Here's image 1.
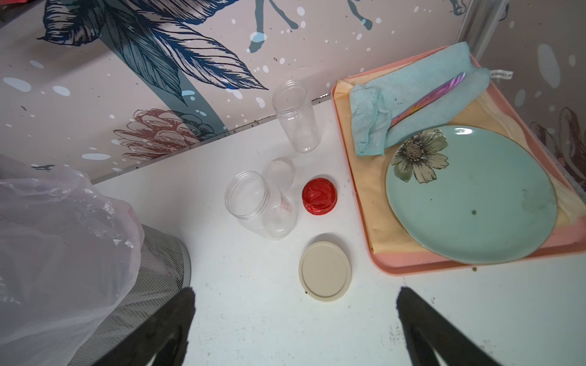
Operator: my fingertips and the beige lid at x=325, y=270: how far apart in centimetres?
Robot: Around 23.8 centimetres.
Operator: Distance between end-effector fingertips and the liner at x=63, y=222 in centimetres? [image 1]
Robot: Around 25.8 centimetres.
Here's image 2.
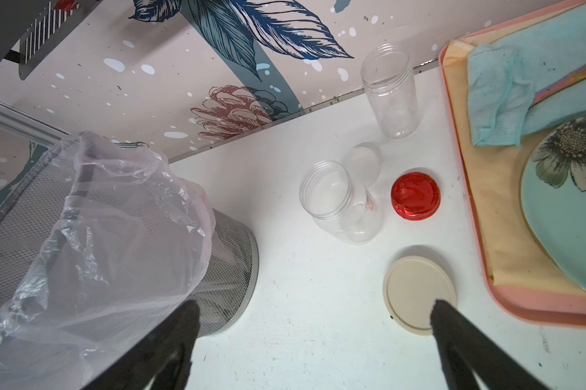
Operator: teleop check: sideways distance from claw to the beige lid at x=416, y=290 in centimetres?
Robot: Right 12.2 centimetres.
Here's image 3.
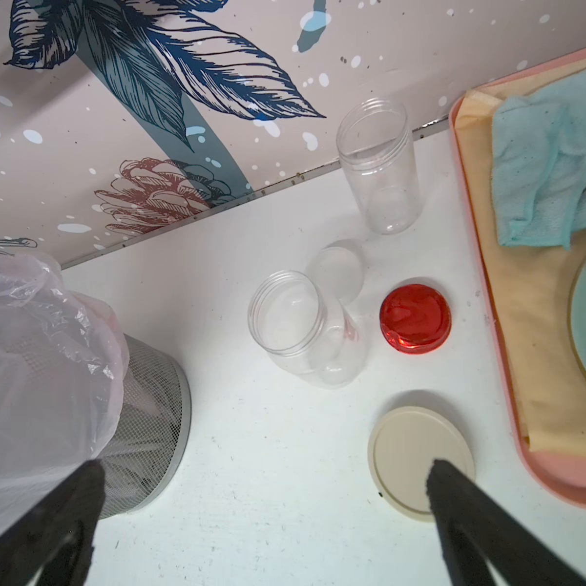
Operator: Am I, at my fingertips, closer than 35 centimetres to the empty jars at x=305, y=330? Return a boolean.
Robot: True
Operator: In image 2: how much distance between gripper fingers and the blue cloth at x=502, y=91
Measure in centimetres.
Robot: Around 37.2 centimetres.
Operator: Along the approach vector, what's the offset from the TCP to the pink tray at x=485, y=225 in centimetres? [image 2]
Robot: Around 15.6 centimetres.
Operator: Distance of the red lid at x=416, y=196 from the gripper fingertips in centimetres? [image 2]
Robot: Around 26.9 centimetres.
